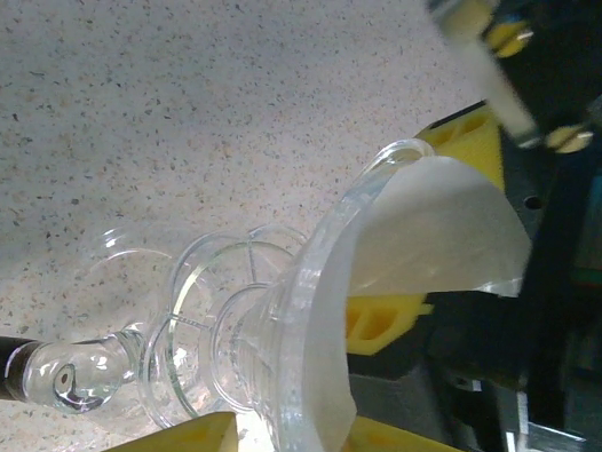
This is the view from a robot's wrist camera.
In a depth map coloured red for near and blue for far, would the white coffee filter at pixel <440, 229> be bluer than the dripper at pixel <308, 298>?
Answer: yes
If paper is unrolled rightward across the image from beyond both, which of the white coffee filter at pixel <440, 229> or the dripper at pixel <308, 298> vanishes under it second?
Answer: the white coffee filter
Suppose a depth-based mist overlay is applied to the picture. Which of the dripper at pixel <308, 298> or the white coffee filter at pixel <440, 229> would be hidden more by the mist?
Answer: the white coffee filter
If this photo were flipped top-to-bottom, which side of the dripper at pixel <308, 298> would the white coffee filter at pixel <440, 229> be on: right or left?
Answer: right
